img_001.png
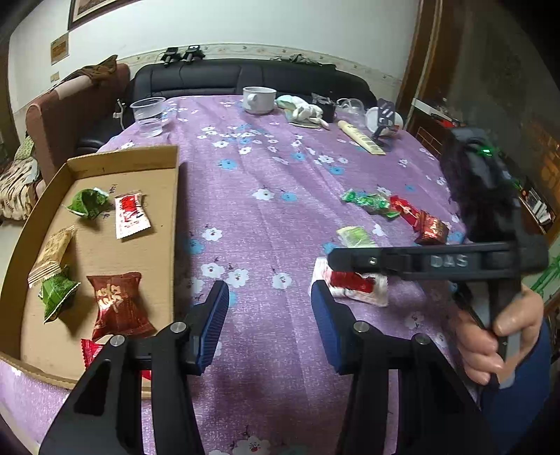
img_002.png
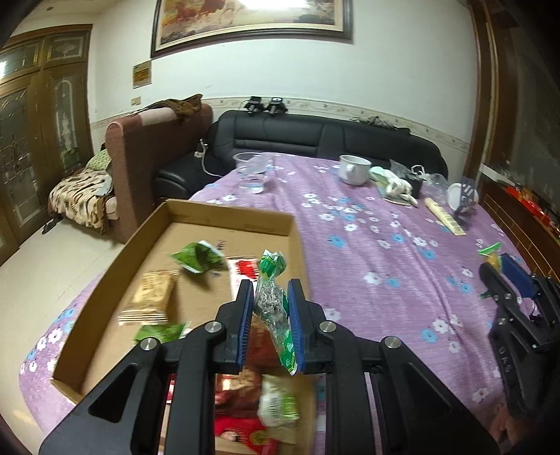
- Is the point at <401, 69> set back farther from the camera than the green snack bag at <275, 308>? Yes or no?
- yes
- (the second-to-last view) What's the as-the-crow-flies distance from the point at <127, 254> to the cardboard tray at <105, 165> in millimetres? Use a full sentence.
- A straight line from the point at <127, 254> to the cardboard tray at <105, 165> would be 182 mm long.
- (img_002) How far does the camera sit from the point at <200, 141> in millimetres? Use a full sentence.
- The distance between the lens and the point at <200, 141> is 1503 mm.
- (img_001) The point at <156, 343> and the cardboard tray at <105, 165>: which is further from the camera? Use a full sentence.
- Of the point at <156, 343> and the cardboard tray at <105, 165>, the more distant from the viewpoint is the cardboard tray at <105, 165>.
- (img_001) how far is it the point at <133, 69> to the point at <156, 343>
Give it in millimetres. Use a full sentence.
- Measured point to point, the point at <133, 69> and the point at <156, 343> are 2056 mm apart.
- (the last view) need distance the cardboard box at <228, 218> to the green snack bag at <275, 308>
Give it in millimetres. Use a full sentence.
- The direct distance between the cardboard box at <228, 218> and the green snack bag at <275, 308> works out to 233 mm.
